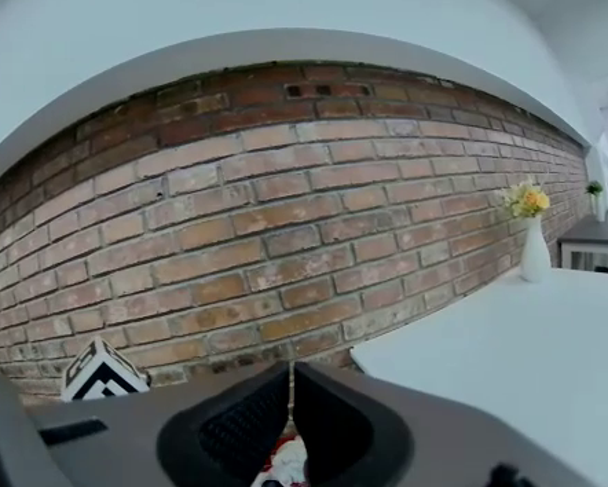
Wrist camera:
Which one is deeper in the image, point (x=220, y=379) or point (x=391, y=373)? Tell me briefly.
Point (x=391, y=373).
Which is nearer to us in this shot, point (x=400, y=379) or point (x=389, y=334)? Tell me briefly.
Closer: point (x=400, y=379)
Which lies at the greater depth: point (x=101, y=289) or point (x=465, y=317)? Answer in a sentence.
Point (x=465, y=317) is the more distant one.
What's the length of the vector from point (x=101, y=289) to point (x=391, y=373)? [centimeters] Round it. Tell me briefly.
~65 centimetres
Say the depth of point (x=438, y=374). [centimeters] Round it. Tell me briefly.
30 centimetres, roughly.
